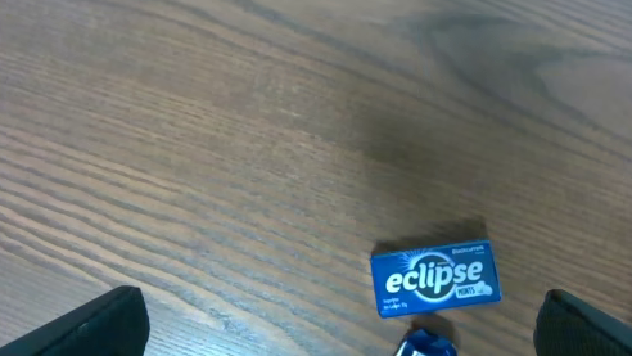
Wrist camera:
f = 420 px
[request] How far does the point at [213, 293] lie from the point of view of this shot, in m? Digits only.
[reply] 0.281
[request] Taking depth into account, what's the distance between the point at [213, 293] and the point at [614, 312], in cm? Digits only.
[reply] 26.9
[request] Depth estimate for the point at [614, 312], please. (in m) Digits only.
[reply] 0.271
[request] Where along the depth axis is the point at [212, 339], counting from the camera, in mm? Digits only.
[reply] 275
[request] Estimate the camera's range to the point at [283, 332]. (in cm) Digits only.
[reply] 27.5
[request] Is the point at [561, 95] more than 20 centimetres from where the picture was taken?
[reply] yes
